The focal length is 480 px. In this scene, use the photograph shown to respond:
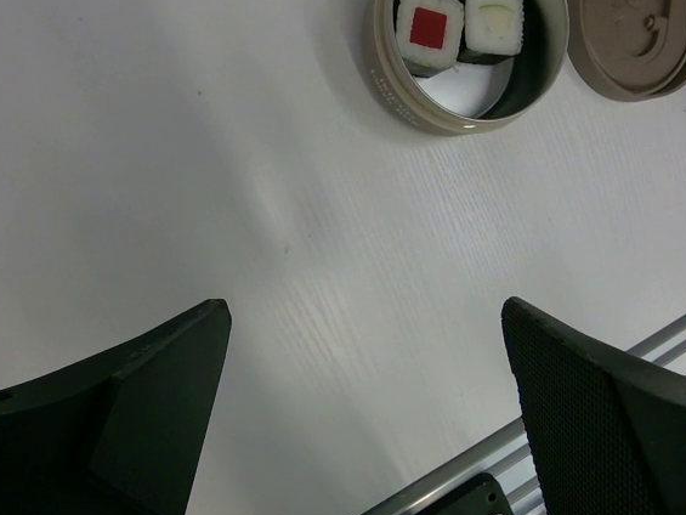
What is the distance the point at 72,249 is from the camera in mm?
271

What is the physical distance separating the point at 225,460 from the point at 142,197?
173 millimetres

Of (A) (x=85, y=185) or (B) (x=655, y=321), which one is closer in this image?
(A) (x=85, y=185)

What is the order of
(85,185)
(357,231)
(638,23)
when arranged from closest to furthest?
(85,185) < (357,231) < (638,23)

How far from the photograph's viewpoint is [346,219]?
11.98 inches

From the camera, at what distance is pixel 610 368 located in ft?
0.282

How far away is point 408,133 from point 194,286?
165mm

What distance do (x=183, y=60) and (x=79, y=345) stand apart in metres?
0.175

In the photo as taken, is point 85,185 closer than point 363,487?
Yes

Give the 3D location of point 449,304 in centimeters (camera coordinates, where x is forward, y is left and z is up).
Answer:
(32.9, -7.5, -3.2)

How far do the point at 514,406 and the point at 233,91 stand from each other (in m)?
0.294

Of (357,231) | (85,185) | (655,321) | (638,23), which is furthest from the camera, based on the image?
(655,321)

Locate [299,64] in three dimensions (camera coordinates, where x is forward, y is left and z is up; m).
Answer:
(0.285, 0.026, 0.116)

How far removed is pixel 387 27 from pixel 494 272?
0.586ft

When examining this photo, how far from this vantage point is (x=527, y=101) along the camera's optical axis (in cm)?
27.8

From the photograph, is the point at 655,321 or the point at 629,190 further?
the point at 655,321

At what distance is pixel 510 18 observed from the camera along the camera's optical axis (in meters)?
0.280

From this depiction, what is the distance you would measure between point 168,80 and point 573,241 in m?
0.295

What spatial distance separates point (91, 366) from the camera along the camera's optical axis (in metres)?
0.094

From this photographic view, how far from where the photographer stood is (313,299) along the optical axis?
30.6cm

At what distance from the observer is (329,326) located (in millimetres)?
311

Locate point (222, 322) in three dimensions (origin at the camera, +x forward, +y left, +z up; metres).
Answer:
(0.146, 0.036, -0.020)

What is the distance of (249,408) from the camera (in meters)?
0.306
